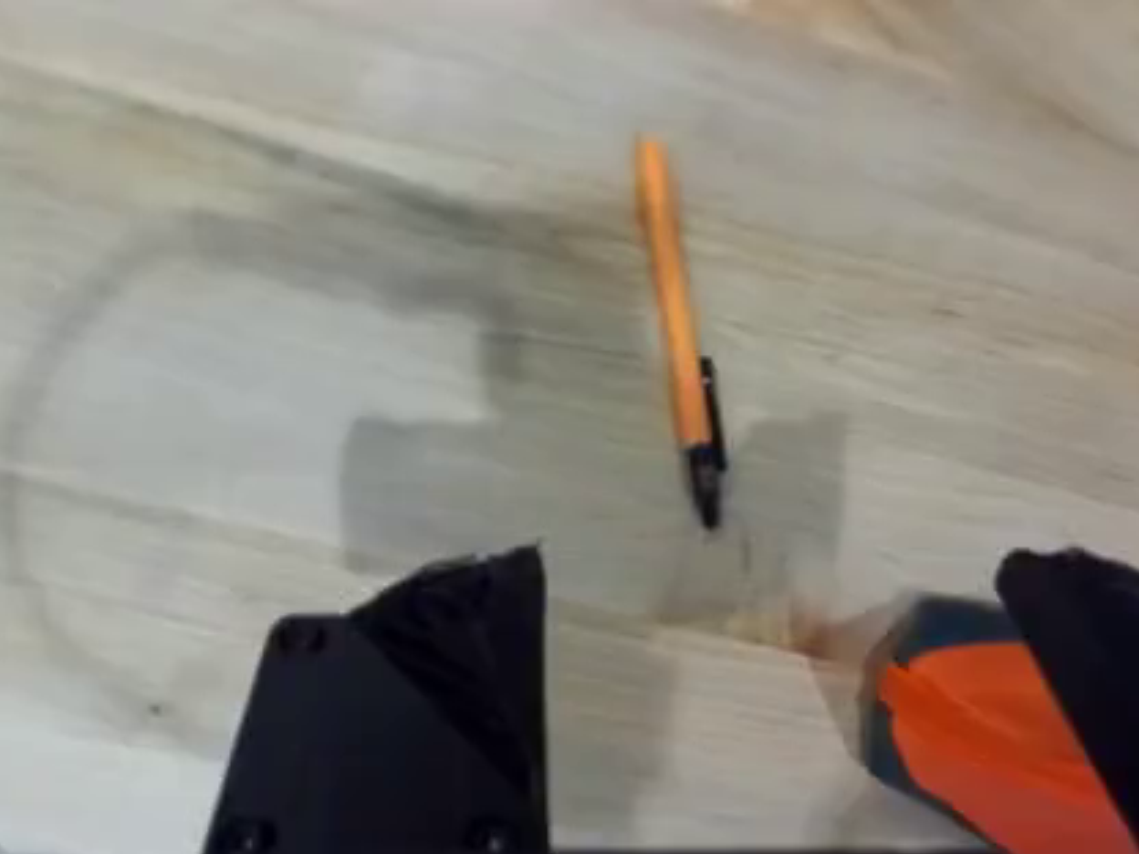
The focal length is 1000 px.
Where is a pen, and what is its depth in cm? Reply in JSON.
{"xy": [658, 206], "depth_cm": 36.4}
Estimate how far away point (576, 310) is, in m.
0.371
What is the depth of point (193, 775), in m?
0.375
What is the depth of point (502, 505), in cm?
37.7
